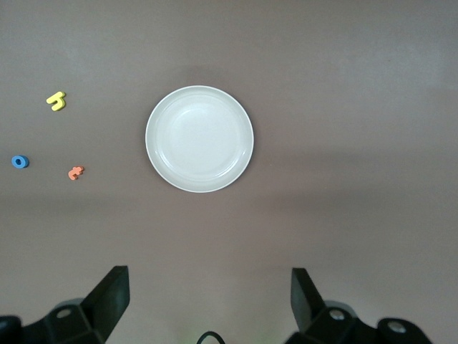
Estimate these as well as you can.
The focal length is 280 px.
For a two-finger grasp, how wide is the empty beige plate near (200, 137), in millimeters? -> 198mm
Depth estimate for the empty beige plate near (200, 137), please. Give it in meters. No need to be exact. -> 0.53m
